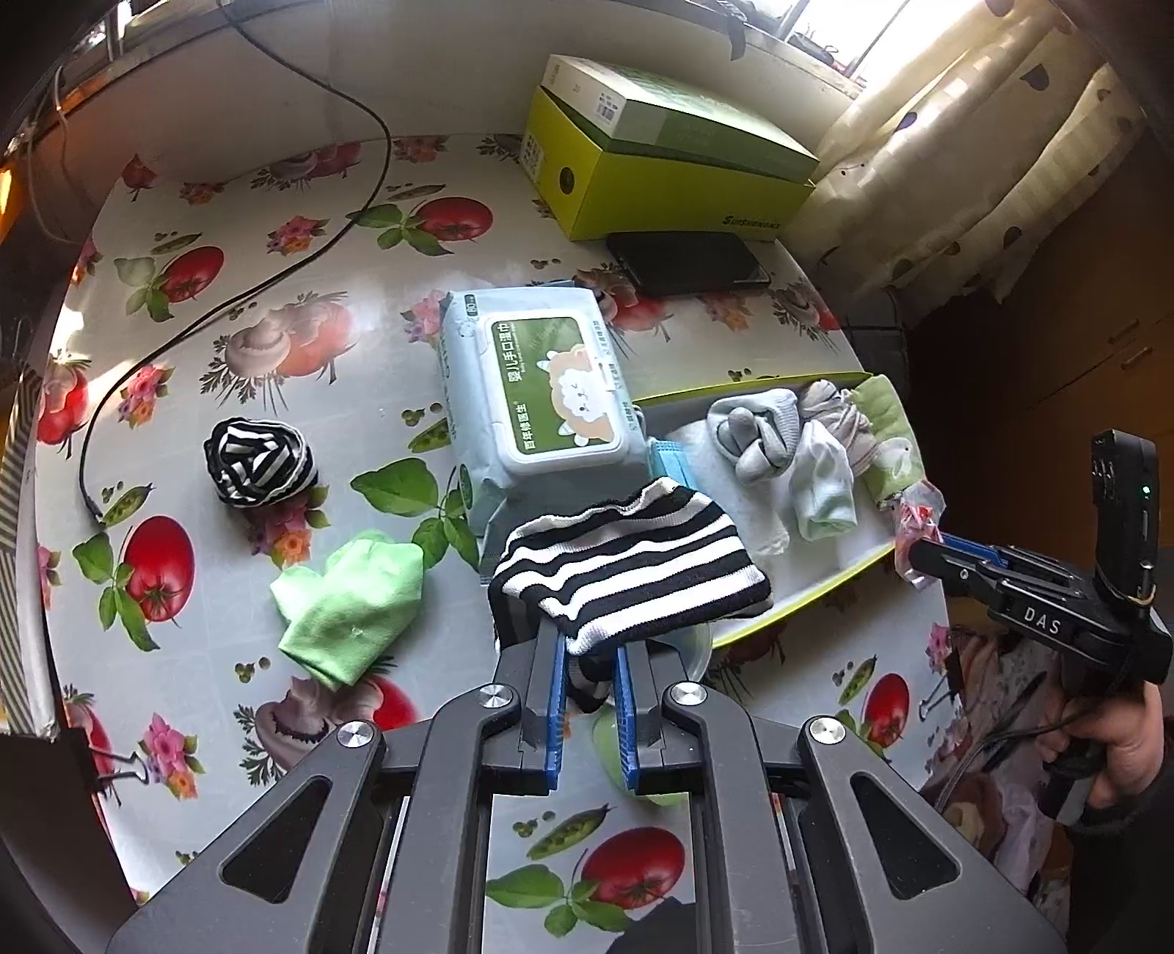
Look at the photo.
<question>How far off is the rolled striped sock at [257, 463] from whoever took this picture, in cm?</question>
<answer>roughly 20.3 centimeters</answer>
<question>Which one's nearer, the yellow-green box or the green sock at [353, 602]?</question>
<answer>the green sock</answer>
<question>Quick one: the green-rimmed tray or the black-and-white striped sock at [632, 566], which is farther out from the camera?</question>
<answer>the green-rimmed tray</answer>
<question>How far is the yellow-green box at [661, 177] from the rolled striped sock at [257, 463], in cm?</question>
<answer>roughly 36.2 centimeters</answer>
